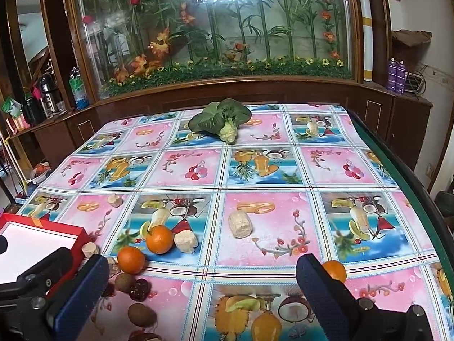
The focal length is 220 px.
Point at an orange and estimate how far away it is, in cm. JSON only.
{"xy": [131, 258], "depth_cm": 23.2}
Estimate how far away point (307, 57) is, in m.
1.062
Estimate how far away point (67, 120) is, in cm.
130.3
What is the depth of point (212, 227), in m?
0.289
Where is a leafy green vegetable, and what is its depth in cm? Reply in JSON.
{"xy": [221, 119], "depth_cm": 45.2}
